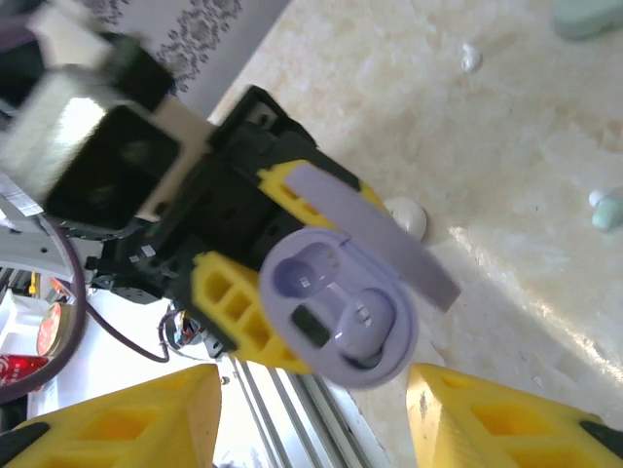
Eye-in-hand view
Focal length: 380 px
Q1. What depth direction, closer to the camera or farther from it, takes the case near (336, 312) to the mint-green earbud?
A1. farther

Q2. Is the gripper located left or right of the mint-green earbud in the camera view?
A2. left

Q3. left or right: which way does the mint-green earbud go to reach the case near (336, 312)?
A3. left

